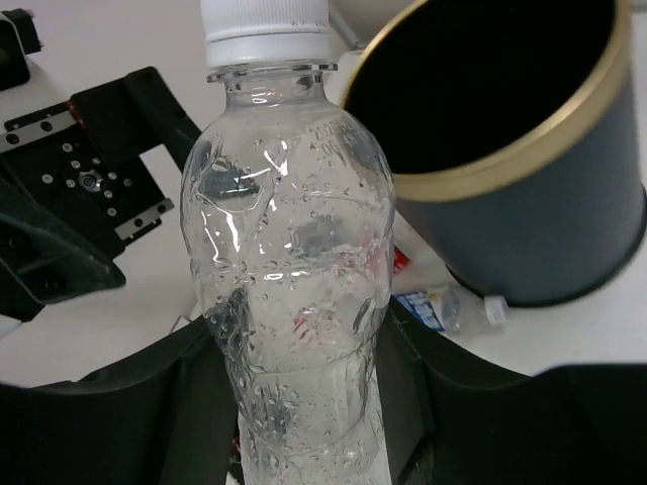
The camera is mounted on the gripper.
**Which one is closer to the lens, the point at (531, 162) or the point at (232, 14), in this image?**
The point at (232, 14)

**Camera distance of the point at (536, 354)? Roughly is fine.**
42 centimeters

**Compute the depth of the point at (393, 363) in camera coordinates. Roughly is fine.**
9 centimeters

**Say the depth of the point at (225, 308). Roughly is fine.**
9 centimeters

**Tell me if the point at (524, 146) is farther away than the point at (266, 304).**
Yes

